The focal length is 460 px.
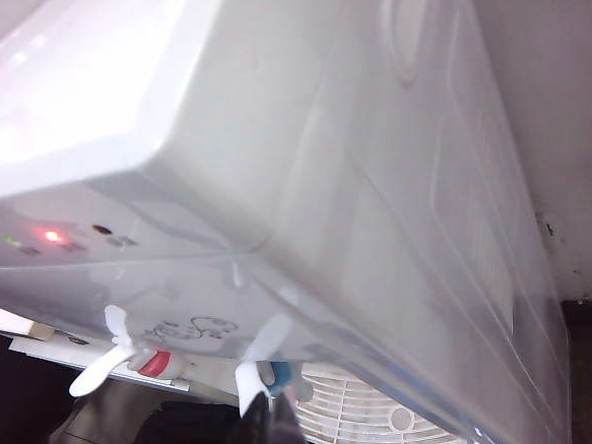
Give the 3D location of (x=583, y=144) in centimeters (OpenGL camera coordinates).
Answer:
(29.4, 7.9, -46.4)

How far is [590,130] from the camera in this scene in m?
0.446

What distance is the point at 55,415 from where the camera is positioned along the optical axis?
1.018 m

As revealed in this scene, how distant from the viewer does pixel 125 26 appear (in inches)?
4.76

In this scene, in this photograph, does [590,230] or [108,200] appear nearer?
[108,200]

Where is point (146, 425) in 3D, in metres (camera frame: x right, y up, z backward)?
(-0.253, -0.345, -0.804)

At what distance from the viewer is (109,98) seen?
10.5cm

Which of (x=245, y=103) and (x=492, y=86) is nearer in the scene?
(x=245, y=103)

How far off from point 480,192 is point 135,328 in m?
0.243

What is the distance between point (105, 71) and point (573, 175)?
1.744 ft

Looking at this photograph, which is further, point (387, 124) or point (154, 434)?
point (154, 434)

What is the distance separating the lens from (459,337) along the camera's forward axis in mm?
264

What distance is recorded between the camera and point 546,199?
0.557 metres

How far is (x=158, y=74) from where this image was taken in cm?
10.0

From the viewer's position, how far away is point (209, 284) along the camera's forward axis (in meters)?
0.149

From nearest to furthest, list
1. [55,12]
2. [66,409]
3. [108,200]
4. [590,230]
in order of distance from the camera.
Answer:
[108,200] → [55,12] → [590,230] → [66,409]

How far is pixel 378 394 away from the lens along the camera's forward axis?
427 mm

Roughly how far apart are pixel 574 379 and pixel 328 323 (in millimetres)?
861

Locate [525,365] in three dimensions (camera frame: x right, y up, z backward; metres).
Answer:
(0.224, -0.140, -0.448)

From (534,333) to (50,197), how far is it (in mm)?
531

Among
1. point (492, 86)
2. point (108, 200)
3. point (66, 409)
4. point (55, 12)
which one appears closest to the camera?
point (108, 200)

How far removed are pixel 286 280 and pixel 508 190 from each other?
34.7cm

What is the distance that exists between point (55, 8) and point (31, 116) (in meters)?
0.057
